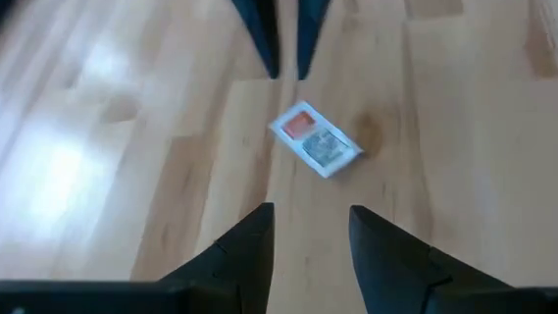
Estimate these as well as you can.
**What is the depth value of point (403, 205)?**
0.180 metres

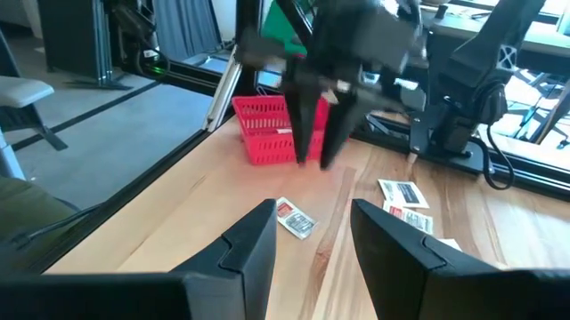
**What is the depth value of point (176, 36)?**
2.603 metres

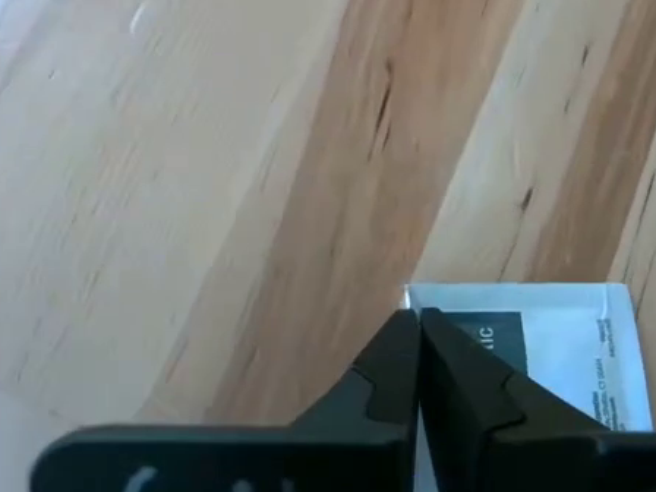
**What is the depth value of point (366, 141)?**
0.093 metres

